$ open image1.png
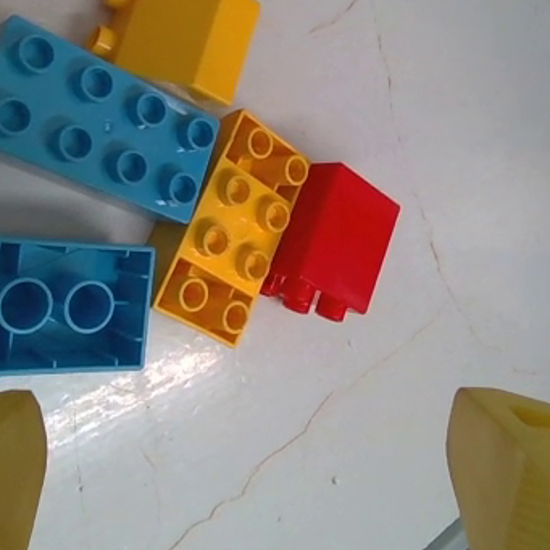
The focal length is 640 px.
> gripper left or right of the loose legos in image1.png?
right
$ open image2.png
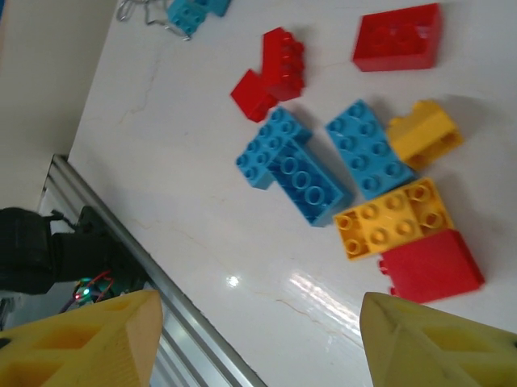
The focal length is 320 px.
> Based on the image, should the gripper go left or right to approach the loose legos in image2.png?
right
